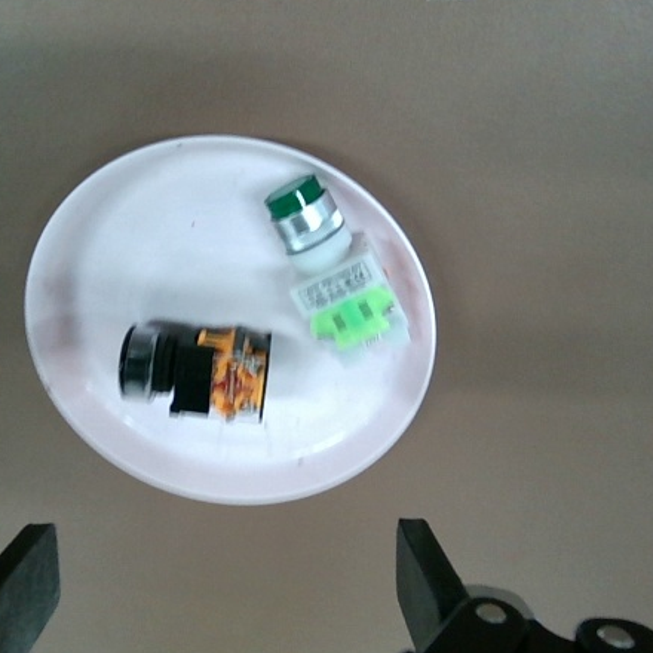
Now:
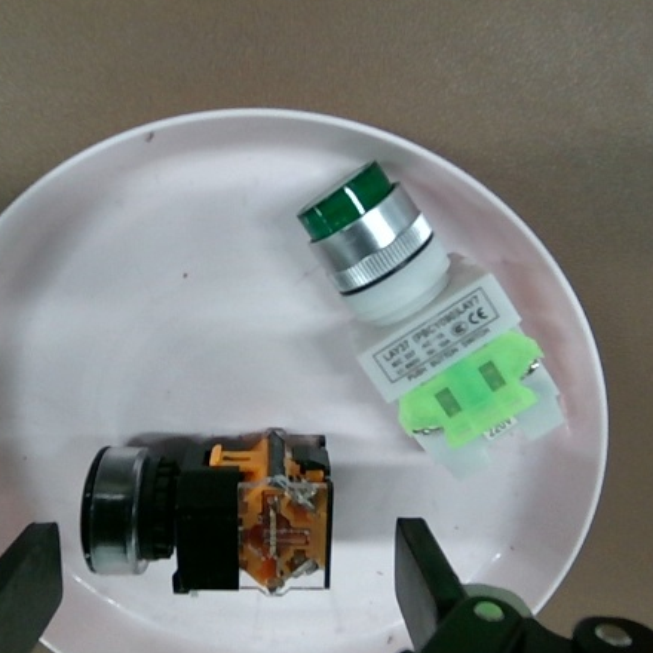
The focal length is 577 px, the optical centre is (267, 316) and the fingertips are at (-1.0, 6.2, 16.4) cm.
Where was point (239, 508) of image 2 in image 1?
[212, 370]
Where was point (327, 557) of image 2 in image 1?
[261, 404]
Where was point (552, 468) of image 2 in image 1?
[405, 366]
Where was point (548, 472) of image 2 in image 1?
[403, 370]
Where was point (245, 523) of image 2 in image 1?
[215, 379]
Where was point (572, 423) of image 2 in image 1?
[416, 342]
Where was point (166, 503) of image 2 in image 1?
[169, 363]
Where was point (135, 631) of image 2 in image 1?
[142, 441]
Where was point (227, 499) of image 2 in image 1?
[206, 365]
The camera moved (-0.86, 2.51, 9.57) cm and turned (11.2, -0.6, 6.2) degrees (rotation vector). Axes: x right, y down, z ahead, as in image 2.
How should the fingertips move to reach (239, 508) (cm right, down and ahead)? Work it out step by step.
Match in image 1: (212, 370)
Lens distortion: small
Corrected for the turn = (212, 370) rotated by (-11.2, 0.6, -6.2) degrees = (229, 493)
Parallax in y = 493 - 508 = -15 px
Pixels from centre = 493 - 316 = 177 px
Depth = (focal length · move down - pixels from centre · move ahead) / parallax = (577 · 2.51 - 177 · 9.57) / (-15) = (1448.27 - 1693.89) / (-15) = -245.62 / (-15) = 16.4 cm
Right of the camera = (x - centre x) · depth / focal length = (239 - 267) · 16.4 / 577 = -0.8 cm
Down from the camera = (y - centre y) · depth / focal length = (508 - 316) · 16.4 / 577 = 5.5 cm
From the fingertips = (right, down, depth) - fingertips = (-0.8, 5.5, 16.4) - (-1.0, 6.2, 16.4) = (0.2, -0.7, 0.0) cm
Would closing now pinch that exact spot? yes
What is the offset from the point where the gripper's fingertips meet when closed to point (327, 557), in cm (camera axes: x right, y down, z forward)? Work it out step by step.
Match in image 1: (261, 404)
Lens distortion: small
Corrected for the turn = (261, 404) rotated by (-11.2, 0.6, -6.2) degrees = (283, 524)
Parallax in x = 283 - 327 = -44 px
Pixels from centre = 283 - 267 = 16 px
Depth = (focal length · move right - pixels from centre · move ahead) / parallax = (577 · (-0.86) - 16 · 9.57) / (-44) = (-496.22 - 153.12) / (-44) = -649.34 / (-44) = 14.8 cm
Right of the camera = (x - centre x) · depth / focal length = (327 - 267) · 14.8 / 577 = 1.5 cm
Down from the camera = (y - centre y) · depth / focal length = (557 - 316) · 14.8 / 577 = 6.2 cm
From the fingertips = (right, down, depth) - fingertips = (1.5, 6.2, 14.8) - (-1.0, 6.2, 16.4) = (2.5, 0.0, -1.6) cm
Would closing now pinch that exact spot? maybe
